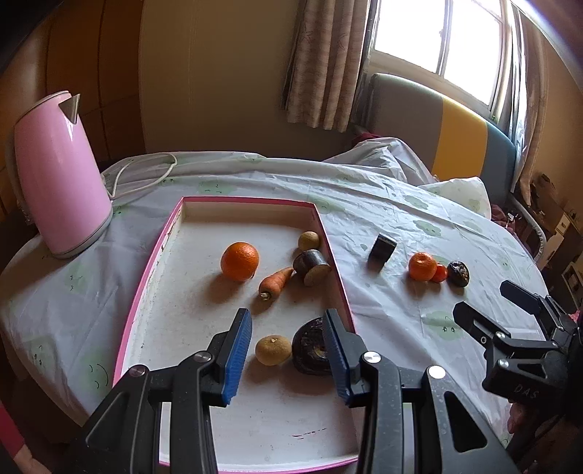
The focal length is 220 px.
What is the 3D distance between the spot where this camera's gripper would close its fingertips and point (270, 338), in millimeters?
48

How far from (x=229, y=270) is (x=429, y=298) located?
24.7 cm

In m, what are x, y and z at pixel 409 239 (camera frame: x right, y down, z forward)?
(0.204, -0.025, 0.331)

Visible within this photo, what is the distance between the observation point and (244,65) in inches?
35.69

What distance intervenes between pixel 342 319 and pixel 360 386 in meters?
0.13

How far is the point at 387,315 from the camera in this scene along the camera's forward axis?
221mm

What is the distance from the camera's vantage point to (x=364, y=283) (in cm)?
25.3

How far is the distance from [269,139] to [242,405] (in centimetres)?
133.8

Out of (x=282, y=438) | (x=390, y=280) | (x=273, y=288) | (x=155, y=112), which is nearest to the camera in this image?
(x=282, y=438)

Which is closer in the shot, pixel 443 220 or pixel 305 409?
pixel 305 409

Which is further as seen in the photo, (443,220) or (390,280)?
(443,220)

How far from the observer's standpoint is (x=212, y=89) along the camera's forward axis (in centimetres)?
101.7

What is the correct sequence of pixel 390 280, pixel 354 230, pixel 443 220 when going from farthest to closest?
1. pixel 443 220
2. pixel 354 230
3. pixel 390 280

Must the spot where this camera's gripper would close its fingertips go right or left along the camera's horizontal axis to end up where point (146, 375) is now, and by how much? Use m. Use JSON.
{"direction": "left", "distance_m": 0.051}

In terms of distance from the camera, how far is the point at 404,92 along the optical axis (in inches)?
29.87

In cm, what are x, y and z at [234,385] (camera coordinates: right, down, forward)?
(-2.0, 4.9, 7.2)

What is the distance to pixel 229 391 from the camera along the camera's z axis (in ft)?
0.22

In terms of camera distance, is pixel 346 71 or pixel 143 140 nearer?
pixel 346 71

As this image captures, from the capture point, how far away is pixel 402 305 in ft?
0.77

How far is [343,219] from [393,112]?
2.926ft

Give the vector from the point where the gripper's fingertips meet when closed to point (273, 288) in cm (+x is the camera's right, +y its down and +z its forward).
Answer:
(-1.2, -0.3, 7.5)

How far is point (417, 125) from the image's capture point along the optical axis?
0.83 m

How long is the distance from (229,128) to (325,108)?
0.62m

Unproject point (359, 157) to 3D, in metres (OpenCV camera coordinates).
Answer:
(0.265, -0.351, 0.727)

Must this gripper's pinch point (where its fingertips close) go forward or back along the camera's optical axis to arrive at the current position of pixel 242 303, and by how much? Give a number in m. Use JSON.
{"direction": "forward", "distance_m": 0.080}

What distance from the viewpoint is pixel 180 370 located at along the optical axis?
66mm

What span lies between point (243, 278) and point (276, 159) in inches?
12.04
